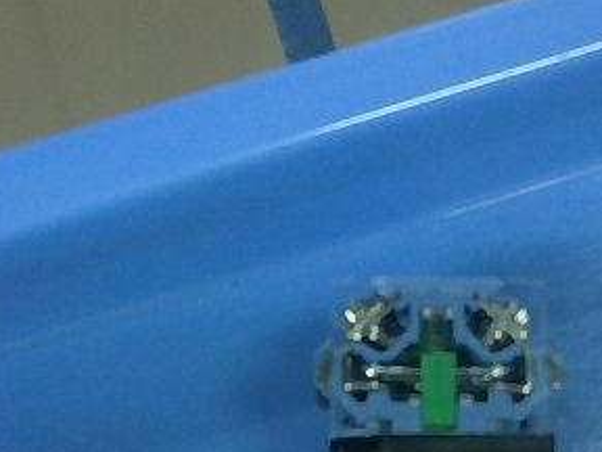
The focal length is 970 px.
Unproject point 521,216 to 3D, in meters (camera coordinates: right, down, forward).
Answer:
(0.045, -0.002, 0.197)

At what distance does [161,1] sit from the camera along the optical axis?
223 millimetres

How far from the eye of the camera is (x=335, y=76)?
16.0 centimetres

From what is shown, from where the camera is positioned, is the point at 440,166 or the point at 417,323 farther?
the point at 440,166

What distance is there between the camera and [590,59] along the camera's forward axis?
0.159m

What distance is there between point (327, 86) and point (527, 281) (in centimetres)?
6.3

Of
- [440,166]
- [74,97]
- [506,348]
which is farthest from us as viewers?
[74,97]

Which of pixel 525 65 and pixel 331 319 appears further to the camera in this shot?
pixel 331 319

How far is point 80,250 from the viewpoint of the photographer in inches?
6.60

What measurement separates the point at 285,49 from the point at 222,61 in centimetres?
1.4

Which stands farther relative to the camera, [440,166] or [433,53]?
[440,166]

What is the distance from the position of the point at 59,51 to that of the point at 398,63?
94mm

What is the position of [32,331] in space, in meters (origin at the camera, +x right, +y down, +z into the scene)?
(-0.052, 0.021, 0.191)

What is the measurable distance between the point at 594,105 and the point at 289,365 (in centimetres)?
7.6

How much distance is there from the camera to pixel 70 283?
178 millimetres

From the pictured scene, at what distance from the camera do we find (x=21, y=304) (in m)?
0.180

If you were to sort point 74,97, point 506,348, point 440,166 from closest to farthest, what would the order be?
point 506,348
point 440,166
point 74,97

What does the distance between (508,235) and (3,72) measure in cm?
11.7

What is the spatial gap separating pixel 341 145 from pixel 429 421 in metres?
0.048

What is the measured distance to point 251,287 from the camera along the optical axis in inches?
7.71

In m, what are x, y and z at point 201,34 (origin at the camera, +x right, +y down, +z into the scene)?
(-0.022, -0.043, 0.220)

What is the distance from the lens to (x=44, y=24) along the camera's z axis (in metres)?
0.224

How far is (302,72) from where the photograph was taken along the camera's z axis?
0.161m
